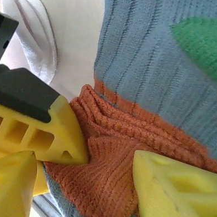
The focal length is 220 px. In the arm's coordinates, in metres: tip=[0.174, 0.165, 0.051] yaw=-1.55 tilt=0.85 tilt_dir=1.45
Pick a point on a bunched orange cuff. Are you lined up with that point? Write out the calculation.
Bunched orange cuff: at (122, 156)
Going straight down, the gripper lands at: (108, 147)
Offset right in the image ≈ 0.008 m
Offset up in the image ≈ -0.001 m
Image right, in the arm's axes = (cos(yaw), sin(yaw)) = (cos(-1.55), sin(-1.55)) = (0.021, -1.000)
Image up, in the arm's axes = (-sin(yaw), cos(yaw)) = (1.000, 0.021)
Move = offset right · image right + offset up · image up = 0.008 · (0.021, -1.000) + (-0.001) · (1.000, 0.021) = (-0.001, -0.008) m
Target = tip + move = (0.174, 0.165) + (-0.001, -0.008) = (0.173, 0.157) m
Length of the move = √((-0.001)² + (-0.008)²) = 0.008 m
Lined up (within 0.02 m)? 0.008 < 0.02, so yes
